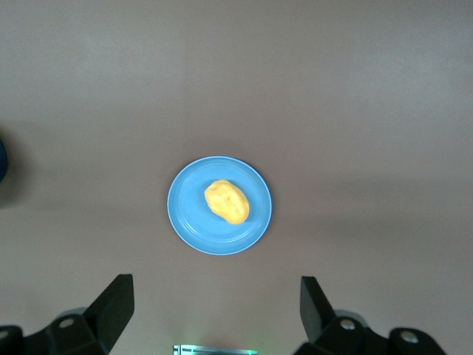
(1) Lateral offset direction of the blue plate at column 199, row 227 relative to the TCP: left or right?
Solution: left
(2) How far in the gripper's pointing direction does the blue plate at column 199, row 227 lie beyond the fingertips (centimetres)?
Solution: 40.1 cm
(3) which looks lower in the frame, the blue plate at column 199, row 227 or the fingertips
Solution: the fingertips
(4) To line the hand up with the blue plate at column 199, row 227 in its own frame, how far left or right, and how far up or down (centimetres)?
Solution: 6.2 cm left, then 8.4 cm down
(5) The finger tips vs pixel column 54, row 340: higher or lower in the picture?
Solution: higher
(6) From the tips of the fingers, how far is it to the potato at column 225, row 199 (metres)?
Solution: 0.339 m
